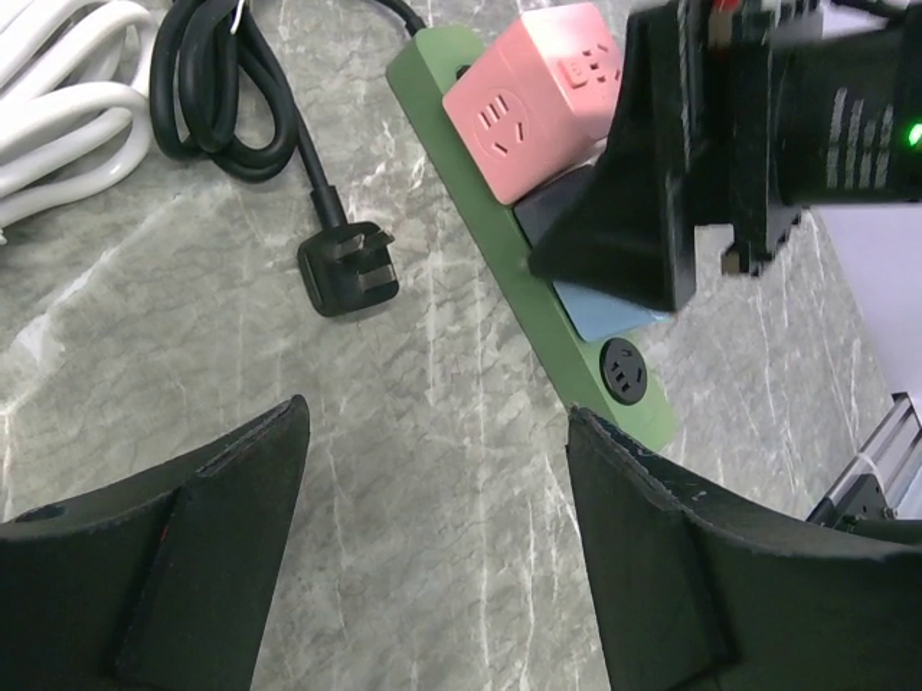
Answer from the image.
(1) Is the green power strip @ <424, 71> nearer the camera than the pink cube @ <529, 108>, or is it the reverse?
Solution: the pink cube
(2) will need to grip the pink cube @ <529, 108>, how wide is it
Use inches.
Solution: Maybe 3.1 inches.
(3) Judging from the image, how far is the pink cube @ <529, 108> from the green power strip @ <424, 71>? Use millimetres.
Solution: It's about 69 millimetres.
